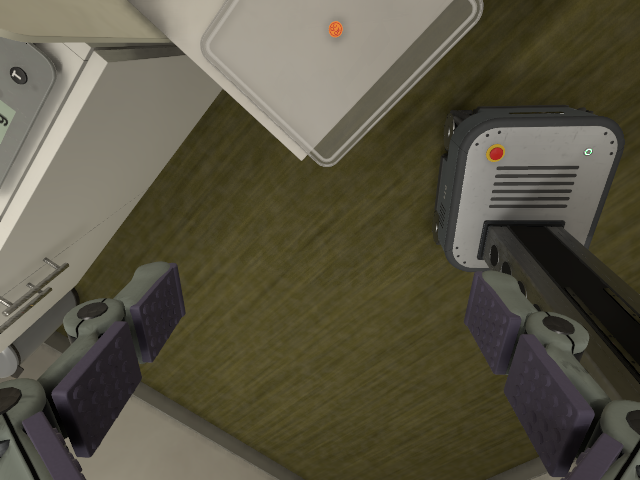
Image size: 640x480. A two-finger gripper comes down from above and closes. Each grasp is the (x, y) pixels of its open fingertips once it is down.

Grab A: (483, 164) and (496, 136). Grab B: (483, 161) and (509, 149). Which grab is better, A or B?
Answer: B

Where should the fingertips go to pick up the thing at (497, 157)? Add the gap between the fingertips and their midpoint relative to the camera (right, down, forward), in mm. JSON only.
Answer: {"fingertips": [[489, 166], [503, 139]], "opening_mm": 76, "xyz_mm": [461, -227, 969]}

